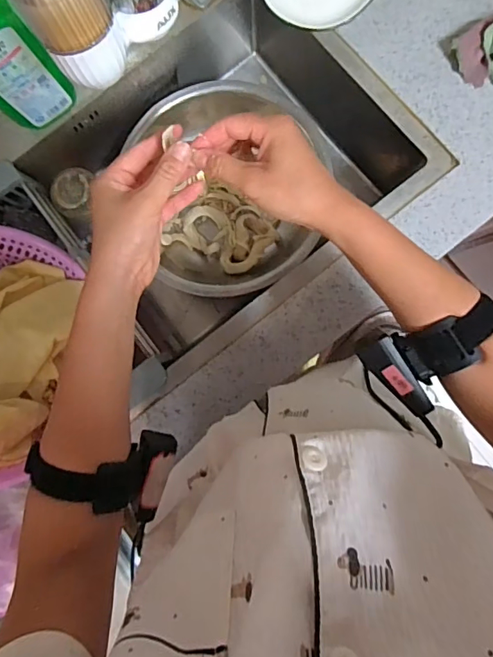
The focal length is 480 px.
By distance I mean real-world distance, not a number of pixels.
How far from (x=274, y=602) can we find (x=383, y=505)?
8.3 centimetres

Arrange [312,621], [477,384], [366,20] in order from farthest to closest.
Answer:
1. [366,20]
2. [477,384]
3. [312,621]

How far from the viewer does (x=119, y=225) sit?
1.195 feet

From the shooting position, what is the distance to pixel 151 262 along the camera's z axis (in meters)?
0.393

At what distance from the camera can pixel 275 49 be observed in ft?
2.393

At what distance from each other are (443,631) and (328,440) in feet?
0.349

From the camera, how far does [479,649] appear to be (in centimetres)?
24.9

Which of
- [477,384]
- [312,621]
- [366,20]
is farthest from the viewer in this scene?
[366,20]

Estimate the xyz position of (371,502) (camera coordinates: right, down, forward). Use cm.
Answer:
(7.0, 9.4, 30.0)

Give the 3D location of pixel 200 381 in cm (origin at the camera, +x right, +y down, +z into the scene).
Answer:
(-6.0, 5.6, 60.1)

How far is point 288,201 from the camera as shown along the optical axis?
1.180ft

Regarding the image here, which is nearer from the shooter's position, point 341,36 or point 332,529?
point 332,529

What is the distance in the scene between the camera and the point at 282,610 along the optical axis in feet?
0.867

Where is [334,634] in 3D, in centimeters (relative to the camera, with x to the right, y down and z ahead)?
(4.0, 14.2, 26.1)

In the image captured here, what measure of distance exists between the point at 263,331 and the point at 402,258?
0.864 feet

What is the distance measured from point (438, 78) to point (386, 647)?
59.8 cm

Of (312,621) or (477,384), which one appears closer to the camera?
(312,621)

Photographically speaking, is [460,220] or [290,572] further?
[460,220]

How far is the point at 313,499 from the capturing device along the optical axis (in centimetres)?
29.4

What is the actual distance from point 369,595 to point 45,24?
1.286 ft

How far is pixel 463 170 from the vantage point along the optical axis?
58.2 cm

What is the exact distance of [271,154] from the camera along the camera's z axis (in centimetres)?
35.8

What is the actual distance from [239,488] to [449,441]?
0.251 metres
